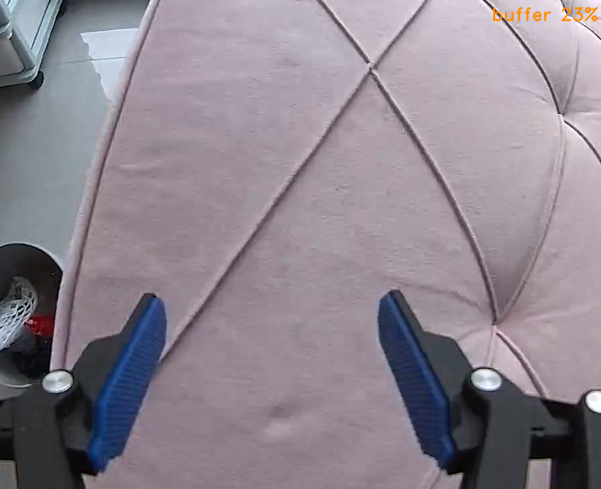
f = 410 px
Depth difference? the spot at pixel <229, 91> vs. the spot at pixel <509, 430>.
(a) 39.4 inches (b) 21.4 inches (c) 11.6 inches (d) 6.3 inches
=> d
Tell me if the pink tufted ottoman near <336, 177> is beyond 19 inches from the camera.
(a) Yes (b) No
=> b
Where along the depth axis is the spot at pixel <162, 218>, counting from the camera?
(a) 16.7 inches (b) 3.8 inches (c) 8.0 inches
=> c
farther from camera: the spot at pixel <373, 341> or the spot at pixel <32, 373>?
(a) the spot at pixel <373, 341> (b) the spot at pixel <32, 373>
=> b
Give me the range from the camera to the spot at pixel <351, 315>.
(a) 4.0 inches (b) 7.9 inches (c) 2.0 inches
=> b
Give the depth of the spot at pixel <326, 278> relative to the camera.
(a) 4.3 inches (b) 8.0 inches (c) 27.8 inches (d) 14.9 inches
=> b
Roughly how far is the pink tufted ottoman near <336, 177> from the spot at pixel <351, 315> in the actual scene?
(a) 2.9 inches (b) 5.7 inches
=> a
